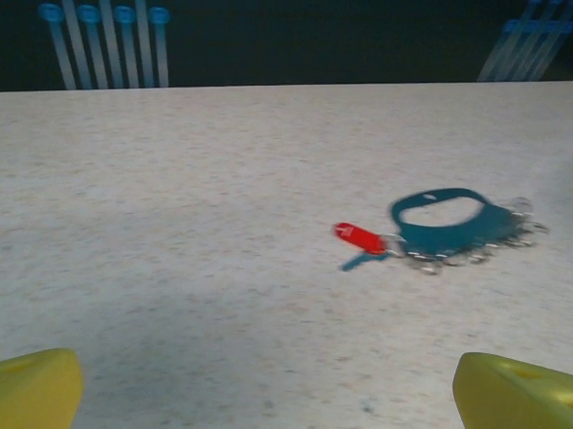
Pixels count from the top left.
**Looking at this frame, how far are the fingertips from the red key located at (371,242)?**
271 millimetres.

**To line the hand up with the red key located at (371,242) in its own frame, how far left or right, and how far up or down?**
94 millimetres right; 91 millimetres down.

